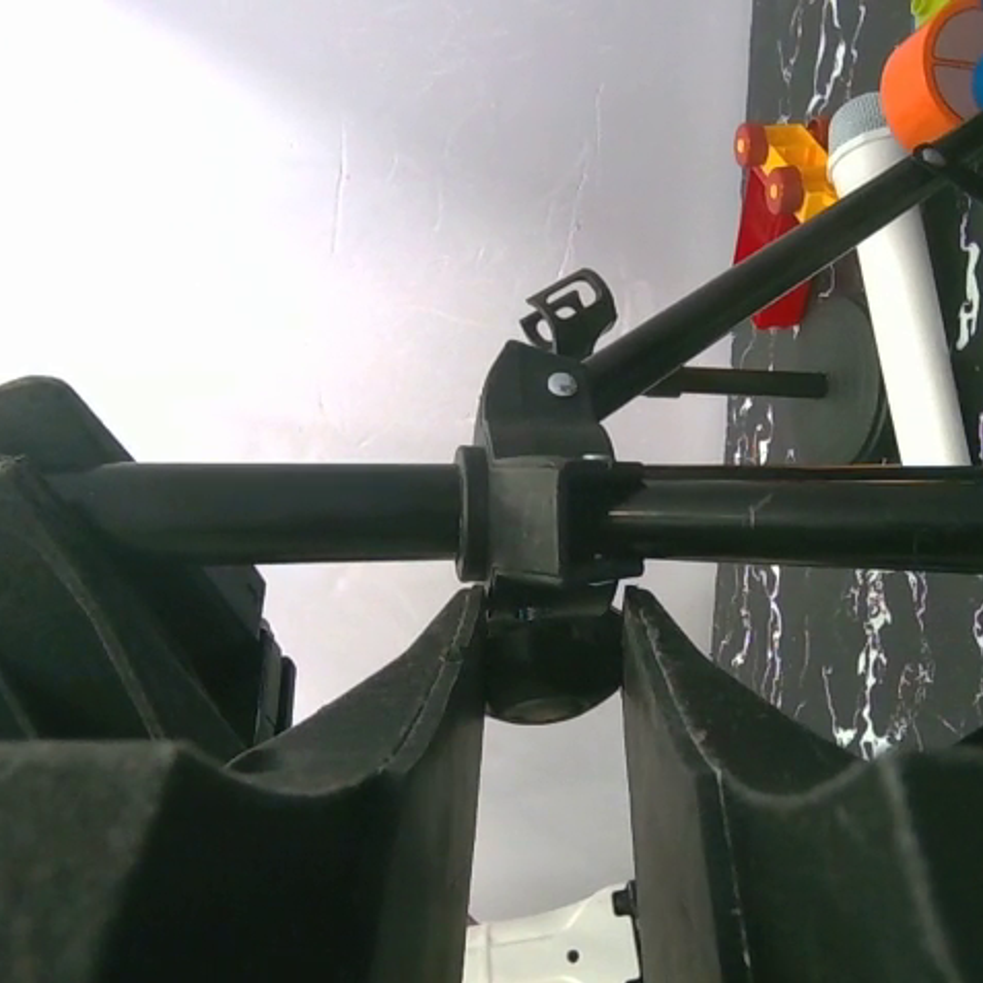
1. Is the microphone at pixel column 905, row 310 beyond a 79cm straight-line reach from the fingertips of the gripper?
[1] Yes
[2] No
[2] No
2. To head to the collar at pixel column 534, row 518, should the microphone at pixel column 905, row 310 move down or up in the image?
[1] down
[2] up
[1] down
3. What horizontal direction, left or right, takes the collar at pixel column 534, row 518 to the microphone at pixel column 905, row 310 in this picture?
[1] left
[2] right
[2] right
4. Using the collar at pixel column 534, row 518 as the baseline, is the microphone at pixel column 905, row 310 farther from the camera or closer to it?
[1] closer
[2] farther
[2] farther
